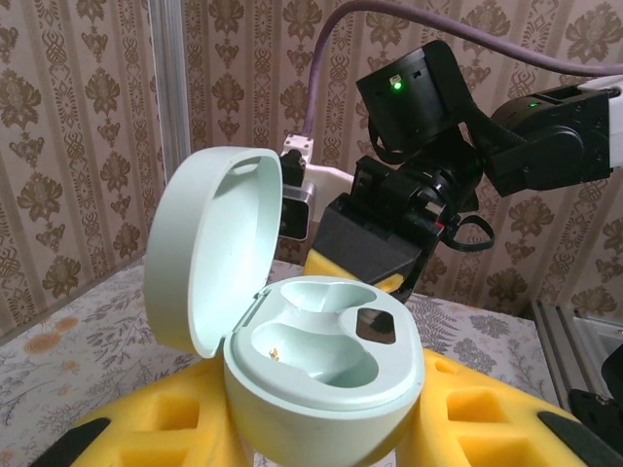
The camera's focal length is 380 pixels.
As far as I can tell, point (436, 31) is 56.8 cm from the camera.
In the real scene, point (558, 206) and point (120, 358) are separated by 68.7 cm, point to point.
Measured from the camera, point (552, 25) is 52.1 cm away.
The camera sees point (558, 206) at a depth of 60.3 cm.
Between point (120, 358) and point (345, 223), the one that lies farther from the camera is point (120, 358).
